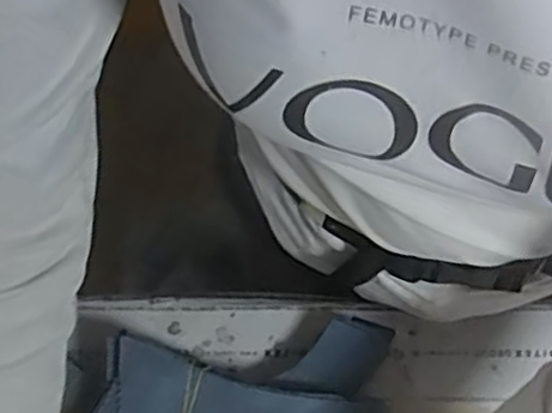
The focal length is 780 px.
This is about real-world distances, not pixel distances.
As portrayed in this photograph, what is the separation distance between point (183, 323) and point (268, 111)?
0.968 feet

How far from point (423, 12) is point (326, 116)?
0.166 ft

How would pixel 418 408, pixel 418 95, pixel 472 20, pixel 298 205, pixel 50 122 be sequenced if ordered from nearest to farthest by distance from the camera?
pixel 472 20
pixel 418 95
pixel 50 122
pixel 298 205
pixel 418 408

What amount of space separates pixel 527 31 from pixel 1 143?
203 millimetres

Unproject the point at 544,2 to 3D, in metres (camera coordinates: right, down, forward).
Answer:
(0.072, -0.055, 0.206)

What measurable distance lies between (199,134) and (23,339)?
34.57 inches

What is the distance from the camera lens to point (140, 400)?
0.464m

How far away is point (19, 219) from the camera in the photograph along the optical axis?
0.352 m

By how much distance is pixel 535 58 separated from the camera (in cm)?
21.9

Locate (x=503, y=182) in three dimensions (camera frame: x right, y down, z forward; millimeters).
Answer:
(79, -8, 263)

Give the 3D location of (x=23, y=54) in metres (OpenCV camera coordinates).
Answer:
(-0.091, -0.055, 0.297)

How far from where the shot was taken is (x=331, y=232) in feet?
1.443

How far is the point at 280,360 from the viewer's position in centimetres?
50.9

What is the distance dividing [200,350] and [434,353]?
156 millimetres

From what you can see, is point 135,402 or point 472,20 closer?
point 472,20

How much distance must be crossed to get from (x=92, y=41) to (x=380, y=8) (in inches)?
5.42

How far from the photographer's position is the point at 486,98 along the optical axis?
23.9cm

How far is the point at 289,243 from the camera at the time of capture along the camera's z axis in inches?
19.30

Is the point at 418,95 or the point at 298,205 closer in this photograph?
the point at 418,95

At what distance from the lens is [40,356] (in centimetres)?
38.9

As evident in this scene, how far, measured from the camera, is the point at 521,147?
0.813 feet

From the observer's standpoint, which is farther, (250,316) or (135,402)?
(250,316)

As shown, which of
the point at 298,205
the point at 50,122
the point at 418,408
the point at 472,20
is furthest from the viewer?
the point at 418,408
